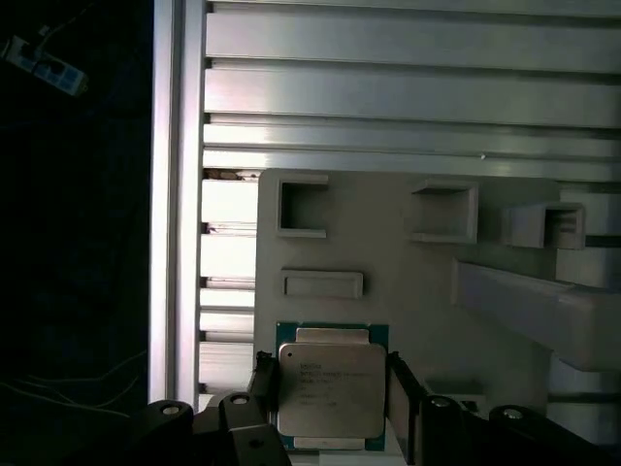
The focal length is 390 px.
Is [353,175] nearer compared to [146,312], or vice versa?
[353,175]

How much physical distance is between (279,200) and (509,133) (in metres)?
0.179

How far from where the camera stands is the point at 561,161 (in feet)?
0.916

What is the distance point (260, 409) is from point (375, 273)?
177 millimetres

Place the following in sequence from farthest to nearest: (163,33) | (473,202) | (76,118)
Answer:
1. (76,118)
2. (163,33)
3. (473,202)

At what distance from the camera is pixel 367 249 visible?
0.274 m

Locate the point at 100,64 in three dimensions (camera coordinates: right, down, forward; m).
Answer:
(-0.592, -0.500, 1.082)

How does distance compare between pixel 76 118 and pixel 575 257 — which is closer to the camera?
pixel 575 257

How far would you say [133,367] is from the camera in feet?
3.681

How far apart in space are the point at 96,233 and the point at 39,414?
571mm

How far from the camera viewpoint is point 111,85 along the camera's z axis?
1.085m

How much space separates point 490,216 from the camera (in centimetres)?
27.4

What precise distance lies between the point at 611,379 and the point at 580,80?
0.735 feet

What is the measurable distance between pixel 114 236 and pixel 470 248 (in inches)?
42.15

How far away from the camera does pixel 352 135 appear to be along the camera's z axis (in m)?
0.278

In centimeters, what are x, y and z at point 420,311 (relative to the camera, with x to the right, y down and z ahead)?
(8.1, 5.1, 27.6)

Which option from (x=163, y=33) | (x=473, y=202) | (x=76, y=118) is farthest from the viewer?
(x=76, y=118)

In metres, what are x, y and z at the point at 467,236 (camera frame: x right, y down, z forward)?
(0.098, -0.002, 0.237)

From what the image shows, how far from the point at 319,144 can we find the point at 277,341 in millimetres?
166

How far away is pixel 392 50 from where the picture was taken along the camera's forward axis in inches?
10.83

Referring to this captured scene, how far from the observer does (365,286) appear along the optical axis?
275 mm

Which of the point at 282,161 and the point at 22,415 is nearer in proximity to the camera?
the point at 282,161

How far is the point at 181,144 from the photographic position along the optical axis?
0.912 ft
